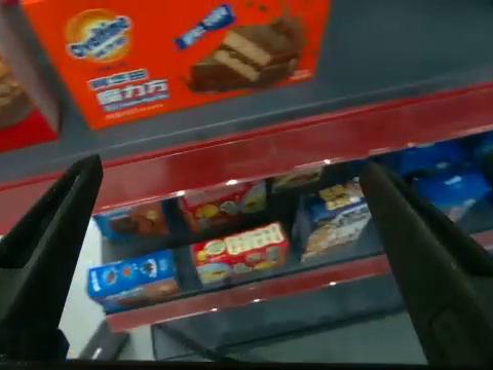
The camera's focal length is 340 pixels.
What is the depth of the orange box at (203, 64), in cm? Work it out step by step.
Actual size: about 17.5 cm
Edge pixels: (53, 64), (314, 64)
Apparent size = 314 - 53 = 261 px
Distance from the camera = focal length * actual size / apparent size = 340 * 17.5 / 261 = 22.8 cm
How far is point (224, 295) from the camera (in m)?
0.572
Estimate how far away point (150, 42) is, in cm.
20.3
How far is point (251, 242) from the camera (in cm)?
52.5
